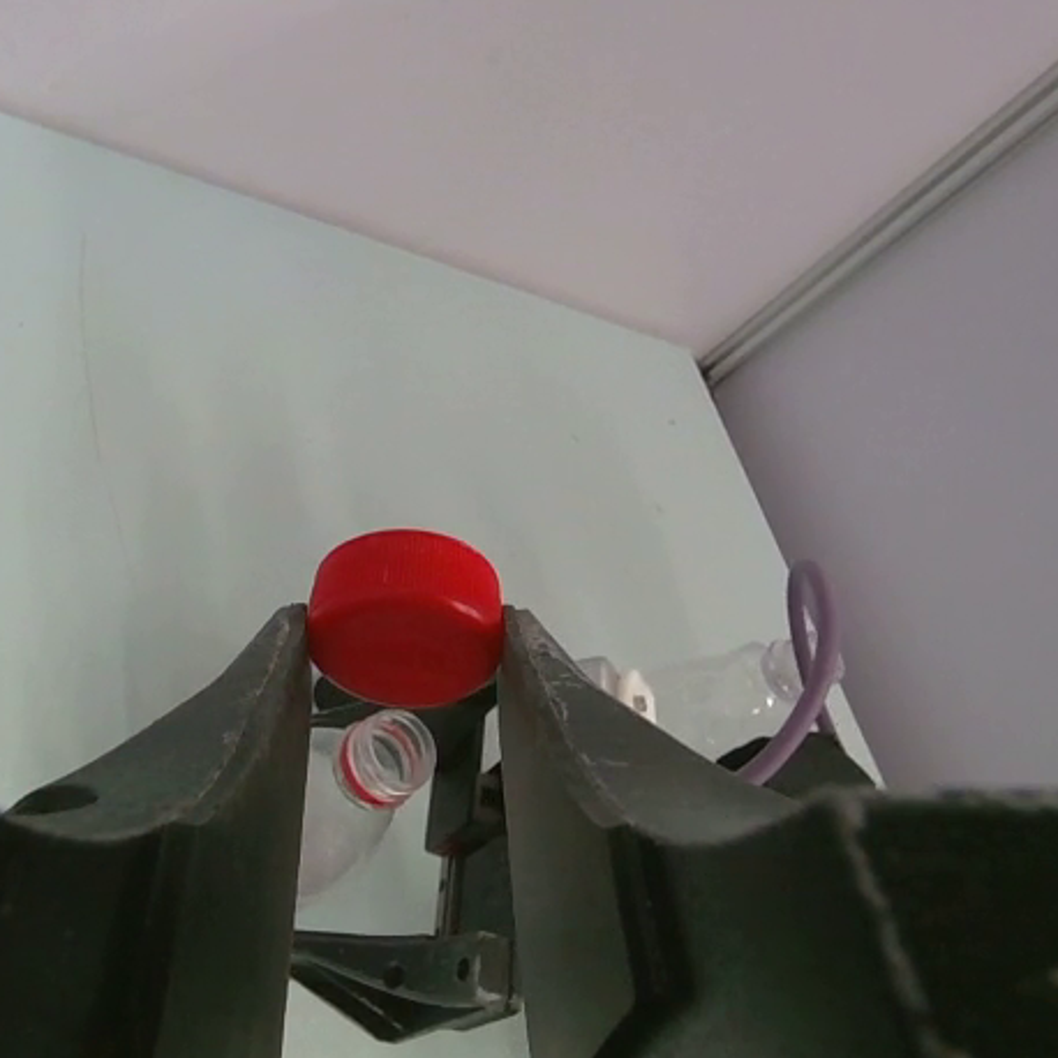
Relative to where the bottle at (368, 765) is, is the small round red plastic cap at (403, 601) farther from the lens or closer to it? Closer
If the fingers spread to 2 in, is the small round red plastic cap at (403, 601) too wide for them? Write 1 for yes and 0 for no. 0
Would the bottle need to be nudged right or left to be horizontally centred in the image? Right
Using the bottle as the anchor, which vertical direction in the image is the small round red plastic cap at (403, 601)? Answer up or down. Up
